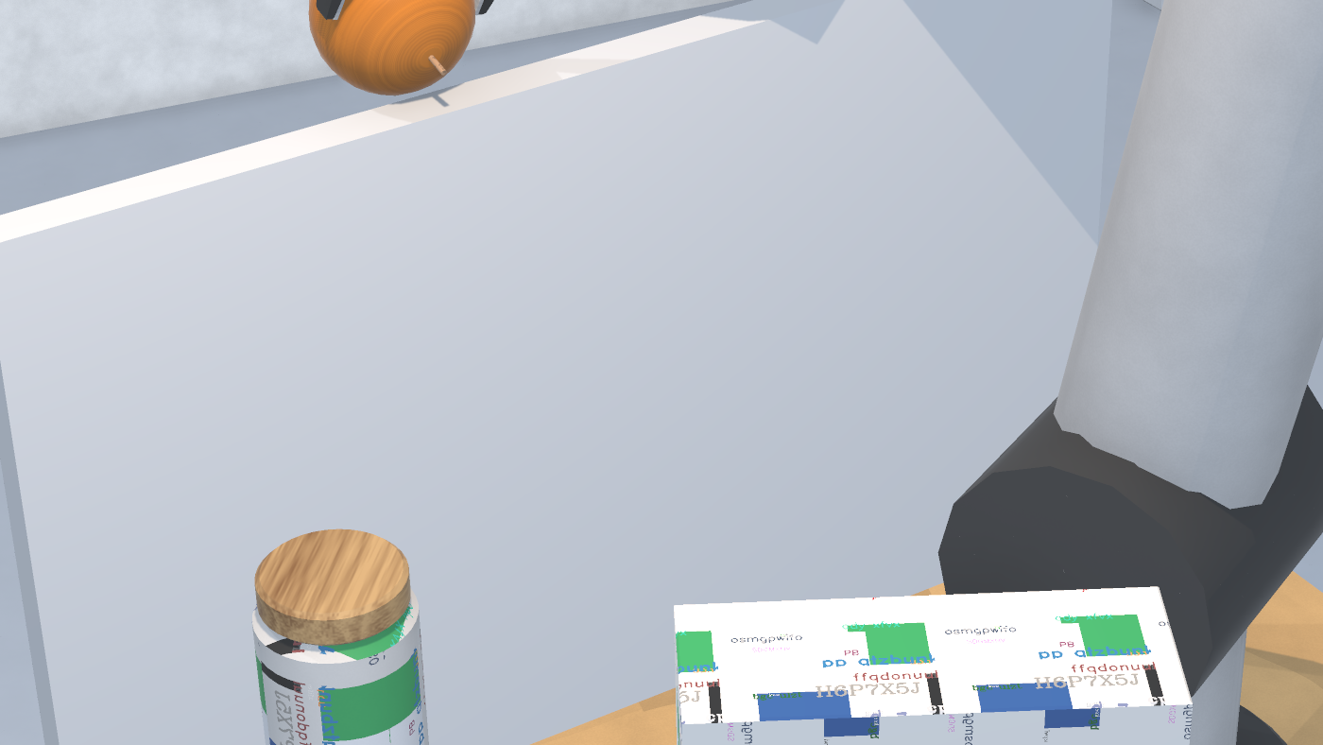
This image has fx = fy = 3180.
**Question:** Which of pixel <1314, 387> and pixel <1266, 683> is at the front, depth-wise?
A) pixel <1314, 387>
B) pixel <1266, 683>
**Answer:** B)

**Question:** Estimate the camera's range to the jar at <338, 643>.
A) 1.175 m
B) 2.144 m
**Answer:** A)

**Question:** How far off is pixel <154, 642> from whoever took this picture?
A) 0.632 m
B) 1.316 m
C) 2.740 m
**Answer:** B)

**Question:** What's the distance from my viewpoint to pixel <1116, 374>?
A) 2.102 m
B) 3.963 m
C) 1.115 m
**Answer:** C)

**Question:** I'd like the distance from the camera to pixel <1145, 407>.
A) 1.113 m
B) 0.631 m
C) 0.358 m
**Answer:** A)

**Question:** Depth to pixel <337, 608>, please.
A) 0.503 m
B) 0.768 m
C) 1.789 m
D) 1.172 m
**Answer:** D)

**Question:** Camera-to-pixel <1227, 713> range?
A) 1.207 m
B) 0.687 m
**Answer:** A)

**Question:** Next, the distance between pixel <154, 642> and the jar at <338, 643>.
A) 0.102 m
B) 0.167 m
**Answer:** B)

